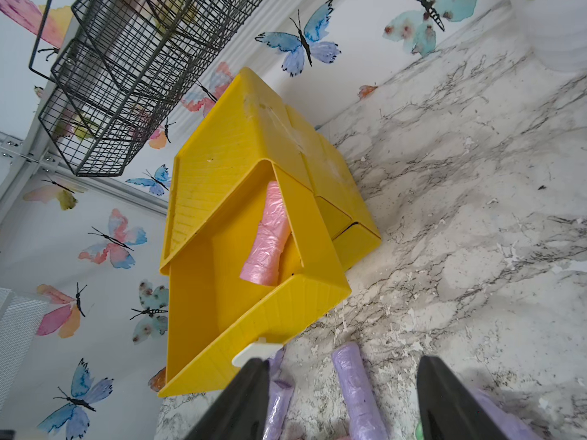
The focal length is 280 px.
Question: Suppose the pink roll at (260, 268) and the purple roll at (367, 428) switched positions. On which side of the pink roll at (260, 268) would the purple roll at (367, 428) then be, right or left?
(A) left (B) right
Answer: A

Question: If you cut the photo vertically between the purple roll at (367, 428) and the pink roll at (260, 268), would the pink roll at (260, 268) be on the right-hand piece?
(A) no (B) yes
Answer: A

